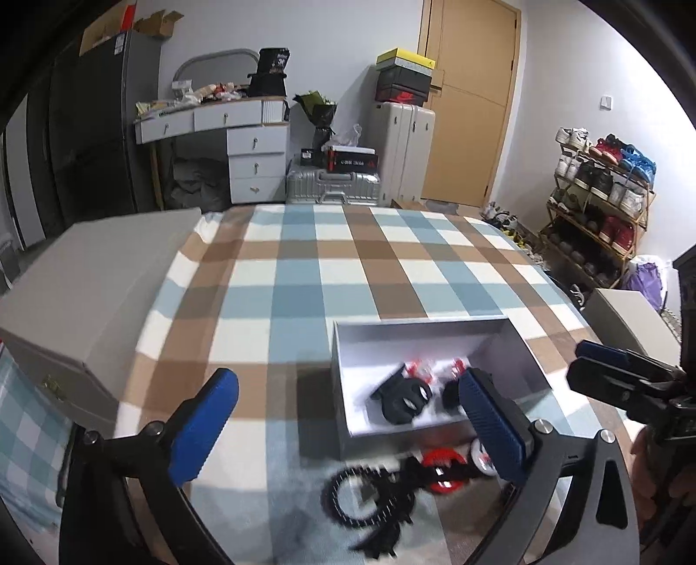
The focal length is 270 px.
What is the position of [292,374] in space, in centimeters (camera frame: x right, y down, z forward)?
(-5.3, 7.3, 24.3)

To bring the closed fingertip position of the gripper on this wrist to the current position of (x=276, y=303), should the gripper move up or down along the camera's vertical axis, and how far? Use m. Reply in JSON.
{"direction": "up", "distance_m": 0.027}

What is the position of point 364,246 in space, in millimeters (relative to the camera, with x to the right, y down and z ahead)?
(26, -86, 445)

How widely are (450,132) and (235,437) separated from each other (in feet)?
7.330

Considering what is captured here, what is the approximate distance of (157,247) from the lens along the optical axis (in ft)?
1.010

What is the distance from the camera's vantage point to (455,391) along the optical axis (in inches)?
8.67

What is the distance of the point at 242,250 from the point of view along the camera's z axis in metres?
0.399

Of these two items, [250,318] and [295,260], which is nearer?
[250,318]

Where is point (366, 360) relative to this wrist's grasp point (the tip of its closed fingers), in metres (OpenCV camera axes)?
(0.017, 0.025, 0.118)

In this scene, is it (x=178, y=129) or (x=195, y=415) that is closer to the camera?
(x=195, y=415)

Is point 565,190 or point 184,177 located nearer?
point 565,190

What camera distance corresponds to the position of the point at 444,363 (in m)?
0.267

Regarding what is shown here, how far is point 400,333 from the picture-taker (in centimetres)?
23.1

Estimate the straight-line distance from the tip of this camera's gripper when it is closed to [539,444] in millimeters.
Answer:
95

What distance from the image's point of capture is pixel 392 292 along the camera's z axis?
1.160 feet

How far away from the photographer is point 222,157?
1542 mm

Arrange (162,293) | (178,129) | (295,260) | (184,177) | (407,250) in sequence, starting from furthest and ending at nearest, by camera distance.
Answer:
(184,177)
(178,129)
(407,250)
(295,260)
(162,293)

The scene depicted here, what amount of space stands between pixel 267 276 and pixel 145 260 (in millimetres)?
179

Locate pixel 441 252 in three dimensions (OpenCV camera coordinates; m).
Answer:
(0.168, -0.081, 0.460)

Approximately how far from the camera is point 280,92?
1.128 meters

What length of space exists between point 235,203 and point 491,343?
5.096 ft

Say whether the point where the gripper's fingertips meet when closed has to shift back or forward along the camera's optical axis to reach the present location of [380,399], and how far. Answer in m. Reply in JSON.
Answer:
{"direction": "forward", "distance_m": 0.097}

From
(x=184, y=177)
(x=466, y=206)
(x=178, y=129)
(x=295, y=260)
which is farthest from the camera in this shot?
(x=466, y=206)

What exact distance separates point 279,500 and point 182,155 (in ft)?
6.877

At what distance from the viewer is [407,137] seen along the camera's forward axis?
126.6 cm

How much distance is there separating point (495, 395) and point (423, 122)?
155.2cm

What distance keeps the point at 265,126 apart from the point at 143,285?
128.3 centimetres
